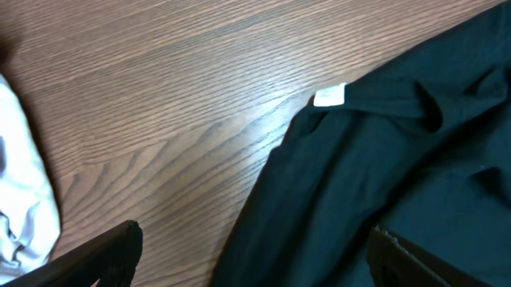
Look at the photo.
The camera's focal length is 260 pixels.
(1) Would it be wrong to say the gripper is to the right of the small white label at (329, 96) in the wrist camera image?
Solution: yes
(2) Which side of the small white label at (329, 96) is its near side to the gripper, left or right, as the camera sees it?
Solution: left
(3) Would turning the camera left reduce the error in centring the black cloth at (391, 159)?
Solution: no
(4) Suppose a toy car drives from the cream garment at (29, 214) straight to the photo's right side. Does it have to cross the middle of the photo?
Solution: yes
